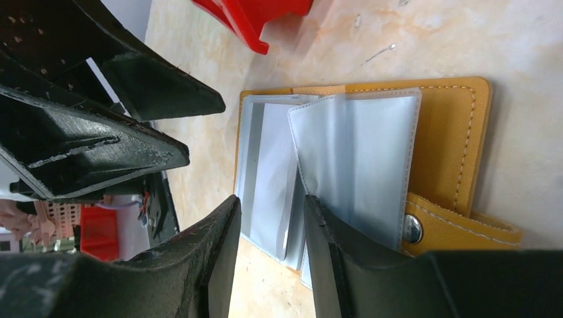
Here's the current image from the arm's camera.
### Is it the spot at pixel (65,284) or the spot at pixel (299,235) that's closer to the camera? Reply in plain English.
Comparing the spot at pixel (65,284) and the spot at pixel (299,235), the smaller distance from the camera belongs to the spot at pixel (65,284).

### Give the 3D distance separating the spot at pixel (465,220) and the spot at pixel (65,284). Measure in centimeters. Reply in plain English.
The vector from the spot at pixel (465,220) to the spot at pixel (65,284) has a length of 9.7 centimetres.

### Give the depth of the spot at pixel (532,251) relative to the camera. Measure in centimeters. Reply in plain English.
The spot at pixel (532,251) lies at roughly 3.5 centimetres from the camera.

